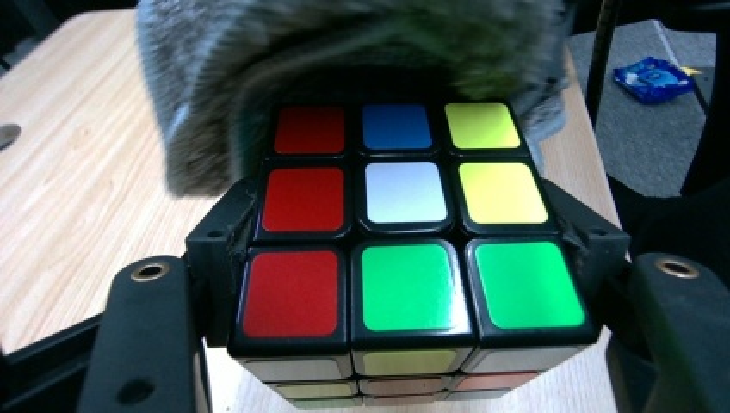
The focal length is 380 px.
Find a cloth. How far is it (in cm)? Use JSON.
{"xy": [451, 47], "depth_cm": 9.9}
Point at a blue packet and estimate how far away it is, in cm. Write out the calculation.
Pixel: (655, 81)
Endpoints: (626, 90), (679, 70)
Size in the image = sqrt((679 - 626)^2 + (90 - 70)^2) = 57 px
Real size ≈ 17.5 cm
Distance = focal length * real size / size in the image = 380 * 17.5 / 57 = 116.7 cm
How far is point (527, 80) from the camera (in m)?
0.11
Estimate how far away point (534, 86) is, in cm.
11.2
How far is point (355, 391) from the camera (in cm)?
9.0
